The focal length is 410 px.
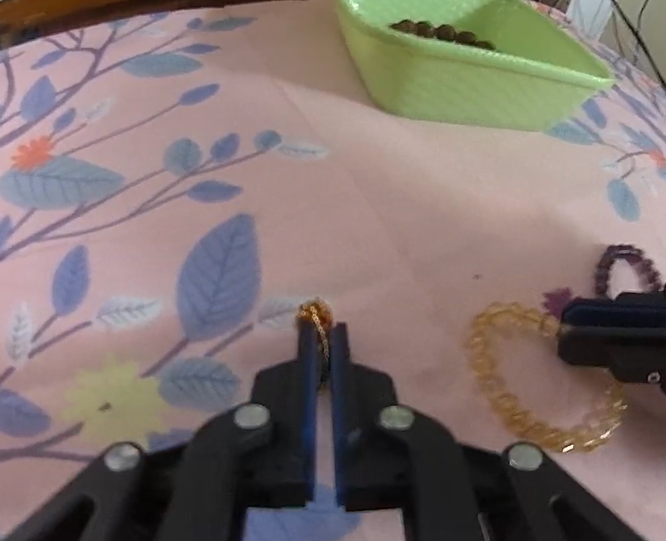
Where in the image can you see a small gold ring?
(315,316)

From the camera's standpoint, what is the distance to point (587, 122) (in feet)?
0.842

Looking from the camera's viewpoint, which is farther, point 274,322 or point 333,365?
point 274,322

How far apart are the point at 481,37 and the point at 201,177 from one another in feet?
0.913

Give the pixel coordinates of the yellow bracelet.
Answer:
[542,420]

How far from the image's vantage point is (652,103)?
1.070 feet

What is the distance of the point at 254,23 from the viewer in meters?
0.265

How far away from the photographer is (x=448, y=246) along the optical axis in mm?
164

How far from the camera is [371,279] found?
150 mm

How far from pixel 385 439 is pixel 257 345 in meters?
0.063

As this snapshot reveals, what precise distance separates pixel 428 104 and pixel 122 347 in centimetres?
18.4

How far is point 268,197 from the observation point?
0.165 m

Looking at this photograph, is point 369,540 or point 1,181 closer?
point 369,540

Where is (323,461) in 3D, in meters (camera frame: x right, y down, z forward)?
(-0.002, 0.056, 0.112)

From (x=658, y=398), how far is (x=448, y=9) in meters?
0.317

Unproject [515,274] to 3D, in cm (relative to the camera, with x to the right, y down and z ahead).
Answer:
(7.6, 0.3, 16.2)

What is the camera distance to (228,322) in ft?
0.432

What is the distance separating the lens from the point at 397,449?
0.075m

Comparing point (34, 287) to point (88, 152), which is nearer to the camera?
point (34, 287)
